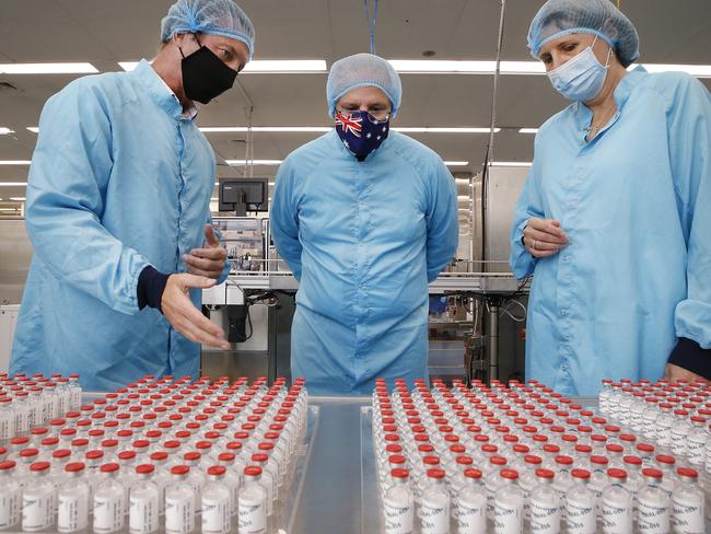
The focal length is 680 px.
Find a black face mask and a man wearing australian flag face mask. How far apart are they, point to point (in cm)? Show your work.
Black face mask: pixel (205, 74), depth ≈ 166.2 cm
Man wearing australian flag face mask: pixel (362, 234), depth ≈ 179.3 cm
Offset across the image ≈ 54.7 cm
Depth offset = 179.3 - 166.2 = 13.1 cm
Distance = √(offset across the image² + depth offset²) = √(54.7² + 13.1²) = 56.2 cm
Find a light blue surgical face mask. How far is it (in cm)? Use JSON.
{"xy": [581, 76], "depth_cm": 165.5}
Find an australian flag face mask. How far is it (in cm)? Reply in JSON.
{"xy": [361, 131], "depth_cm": 173.9}
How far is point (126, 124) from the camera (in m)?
1.559
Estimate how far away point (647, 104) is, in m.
1.577
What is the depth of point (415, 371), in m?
1.801
